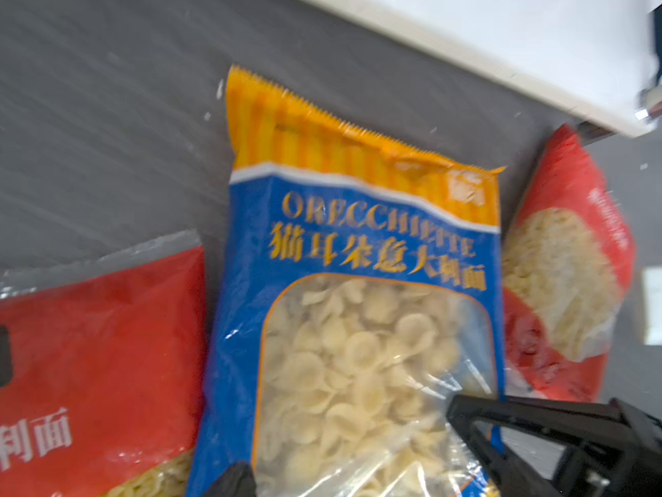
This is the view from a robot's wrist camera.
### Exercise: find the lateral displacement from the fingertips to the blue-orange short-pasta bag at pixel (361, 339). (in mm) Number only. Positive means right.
-5

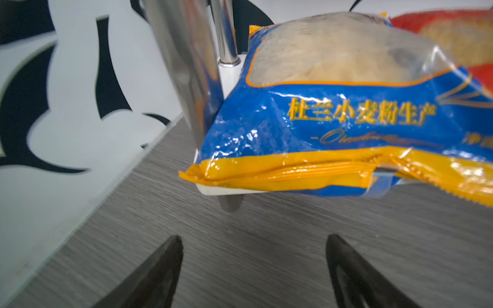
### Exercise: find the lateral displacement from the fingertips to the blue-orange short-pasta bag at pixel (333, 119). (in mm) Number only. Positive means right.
42

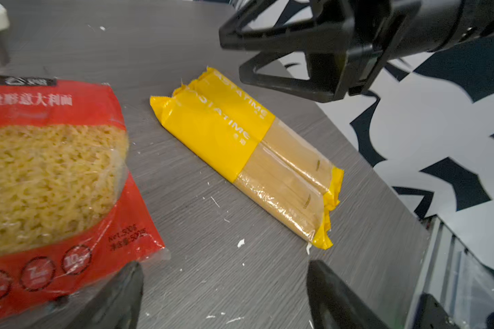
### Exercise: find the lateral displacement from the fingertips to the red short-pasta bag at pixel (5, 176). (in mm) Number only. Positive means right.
-175

